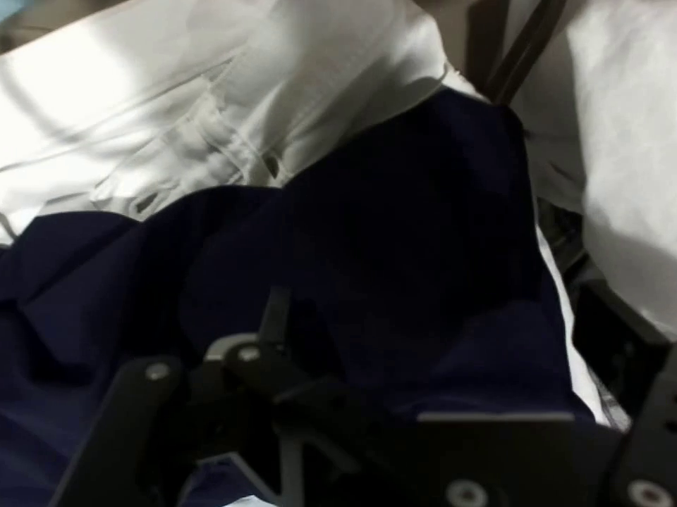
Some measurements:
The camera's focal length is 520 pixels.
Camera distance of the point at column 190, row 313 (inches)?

8.1 in

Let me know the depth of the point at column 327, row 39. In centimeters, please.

20.5 cm

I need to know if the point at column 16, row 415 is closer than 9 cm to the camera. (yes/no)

No

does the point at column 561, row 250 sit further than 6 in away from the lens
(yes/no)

Yes

